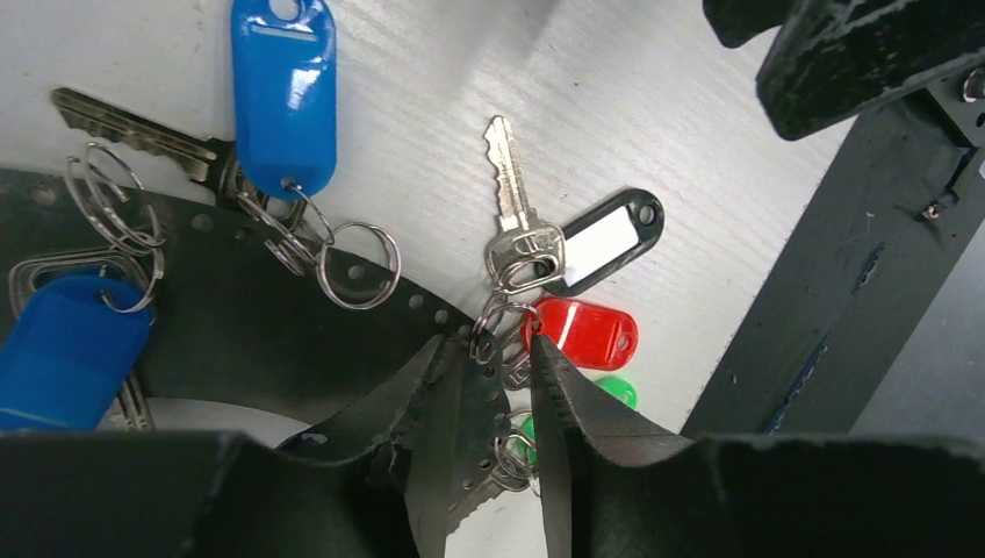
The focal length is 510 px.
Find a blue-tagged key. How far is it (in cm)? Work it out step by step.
Pixel: (281, 47)
Opposite edges: (235, 100), (335, 98)
Span in the image = sqrt((335 - 235)^2 + (100 - 98)^2) = 100 px
Actual span: about 2.1 cm
Distance from the camera = focal length * actual span / span in the image = 510 * 2.1 / 100 = 10.7 cm
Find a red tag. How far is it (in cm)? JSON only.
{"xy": [592, 331], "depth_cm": 17.4}
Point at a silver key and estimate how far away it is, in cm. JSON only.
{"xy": [527, 243], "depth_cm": 15.5}
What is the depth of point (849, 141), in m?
0.199
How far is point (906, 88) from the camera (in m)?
0.068
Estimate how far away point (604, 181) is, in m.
0.161
